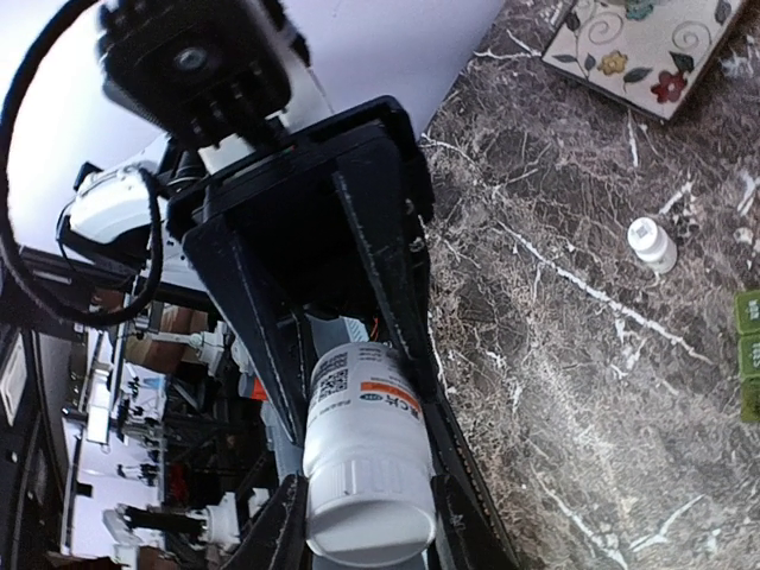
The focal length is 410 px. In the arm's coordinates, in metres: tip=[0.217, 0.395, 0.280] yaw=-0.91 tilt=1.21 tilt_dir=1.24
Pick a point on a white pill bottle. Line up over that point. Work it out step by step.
White pill bottle: at (368, 457)
Spot straight below the gripper: (672, 444)
Gap right in the picture ≈ 0.012 m, ignoring height (the point only appears left of the landing spot because of the viewpoint)
Gap up in the picture ≈ 0.009 m, ignoring height (the point only appears below the landing spot because of the viewpoint)
Picture right, in the arm's axes = (cos(yaw), sin(yaw)) = (cos(-0.91), sin(-0.91)) = (0.614, -0.790)
Picture up, in the arm's axes = (-sin(yaw), cos(yaw)) = (0.790, 0.614)
Move = gap right * picture right + gap up * picture up = 0.012 * (0.614, -0.790) + 0.009 * (0.790, 0.614) = (0.014, -0.004) m
Goal = tip + move = (0.217, 0.395) + (0.014, -0.004) = (0.231, 0.391) m
Length of the move = sqrt(0.014^2 + (-0.004)^2) = 0.015 m
Lined up before moving (within 0.02 m)? 0.015 < 0.02, so yes
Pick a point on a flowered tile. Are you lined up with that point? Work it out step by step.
Flowered tile: at (643, 52)
Spot straight below the gripper: (672, 444)
Gap right in the picture ≈ 0.106 m, ignoring height (the point only appears left of the landing spot because of the viewpoint)
Gap up in the picture ≈ 0.340 m
Picture right, in the arm's axes = (cos(yaw), sin(yaw)) = (cos(-0.91), sin(-0.91)) = (0.614, -0.790)
Picture up, in the arm's axes = (-sin(yaw), cos(yaw)) = (0.790, 0.614)
Move = gap right * picture right + gap up * picture up = 0.106 * (0.614, -0.790) + 0.340 * (0.790, 0.614) = (0.334, 0.125) m
Goal = tip + move = (0.217, 0.395) + (0.334, 0.125) = (0.551, 0.520) m
Length of the move = sqrt(0.334^2 + 0.125^2) = 0.357 m
Lined up (within 0.02 m)? 0.357 >= 0.02, so no
